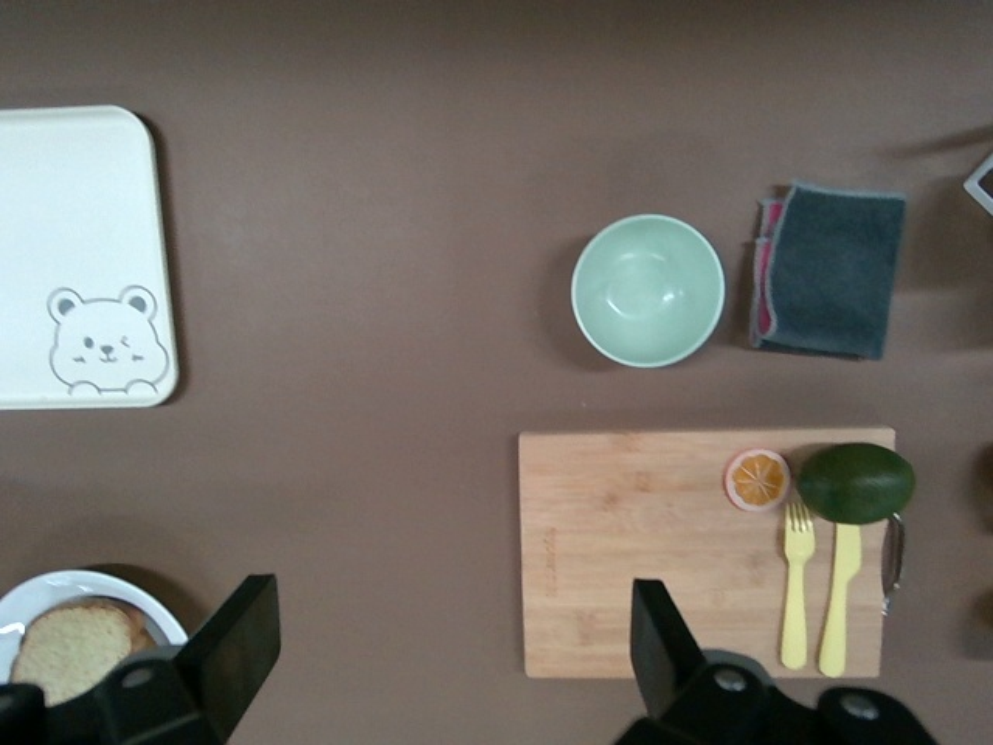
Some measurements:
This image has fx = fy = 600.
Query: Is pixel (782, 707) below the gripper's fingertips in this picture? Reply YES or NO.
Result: YES
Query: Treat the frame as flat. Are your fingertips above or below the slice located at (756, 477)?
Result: below
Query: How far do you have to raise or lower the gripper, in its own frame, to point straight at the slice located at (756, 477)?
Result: down 2.9 in
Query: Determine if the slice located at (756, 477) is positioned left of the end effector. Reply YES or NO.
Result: NO
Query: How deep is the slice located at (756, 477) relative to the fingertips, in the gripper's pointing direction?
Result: 14.1 in
